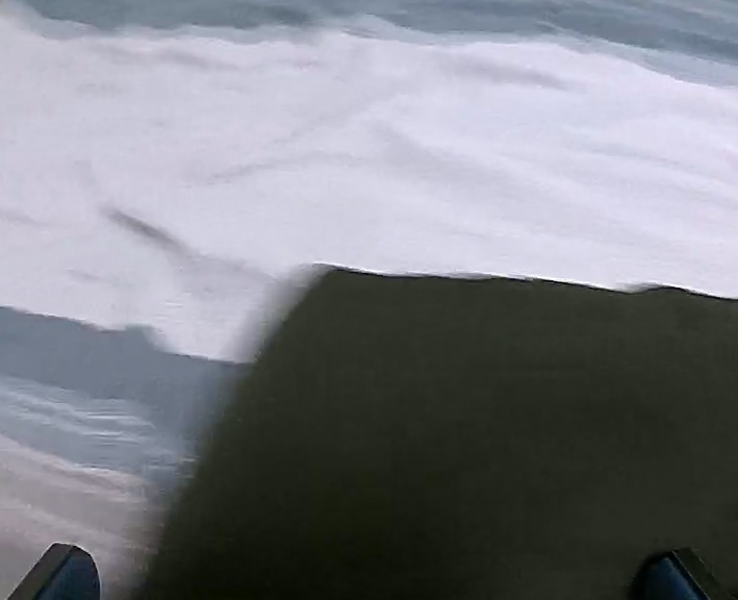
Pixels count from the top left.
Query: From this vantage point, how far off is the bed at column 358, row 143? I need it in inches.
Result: Roughly 14.0 inches.
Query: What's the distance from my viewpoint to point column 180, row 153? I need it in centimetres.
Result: Roughly 36.9 centimetres.
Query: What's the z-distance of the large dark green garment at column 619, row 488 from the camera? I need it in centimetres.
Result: Roughly 12.4 centimetres.
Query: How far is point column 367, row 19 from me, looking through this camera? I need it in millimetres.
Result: Roughly 465 millimetres.
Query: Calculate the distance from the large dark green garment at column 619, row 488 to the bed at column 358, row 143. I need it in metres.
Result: Roughly 0.271 metres.
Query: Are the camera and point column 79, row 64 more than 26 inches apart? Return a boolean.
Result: False
